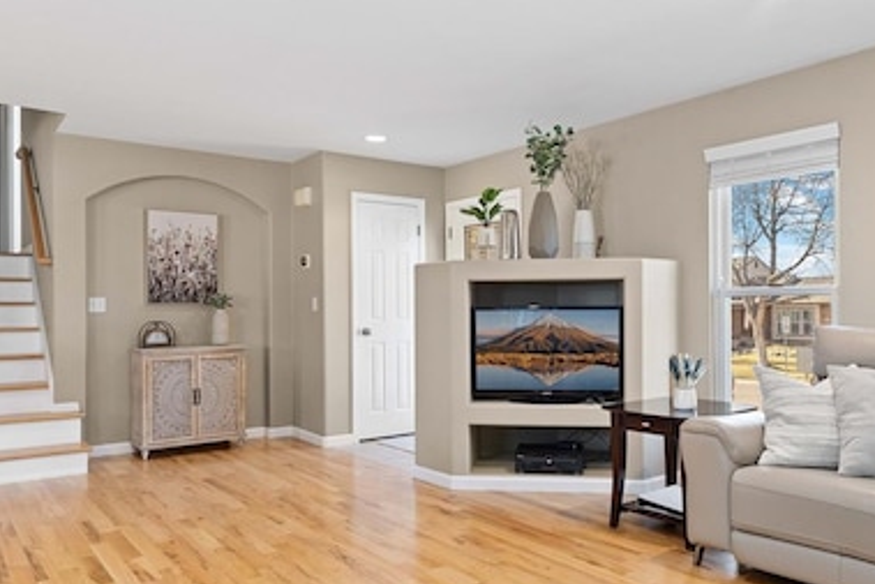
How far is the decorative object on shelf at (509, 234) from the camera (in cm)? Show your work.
Edges: (509, 208), (510, 259)
Real size ≈ 34.2 cm
Size in the image = √((510 - 509)² + (259 - 208)²) = 51 px
Focal length ≈ 740 px
Distance = focal length · real size / size in the image = 740 · 34.2 / 51 = 496.2 cm
